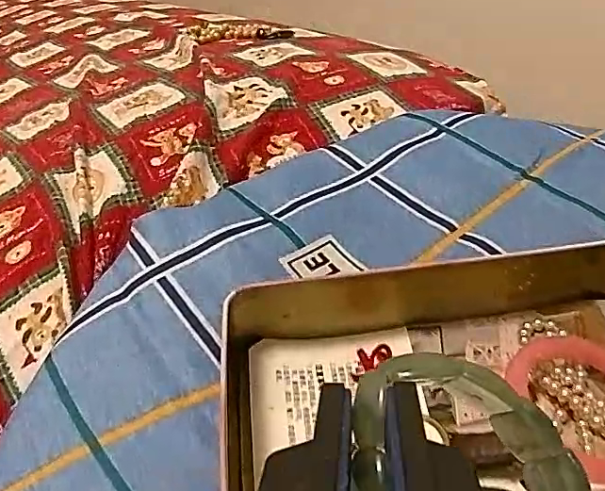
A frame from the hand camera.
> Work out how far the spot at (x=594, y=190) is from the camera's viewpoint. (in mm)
347 millimetres from the camera.
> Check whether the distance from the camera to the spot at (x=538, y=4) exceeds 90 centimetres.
Yes
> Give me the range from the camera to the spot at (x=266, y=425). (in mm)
Roughly 247 millimetres from the viewpoint.
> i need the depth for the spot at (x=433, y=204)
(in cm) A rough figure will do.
It's about 36 centimetres away.
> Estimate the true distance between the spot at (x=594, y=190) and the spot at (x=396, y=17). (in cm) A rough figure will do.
132 centimetres or so.
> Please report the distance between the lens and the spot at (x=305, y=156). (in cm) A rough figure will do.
40 centimetres.
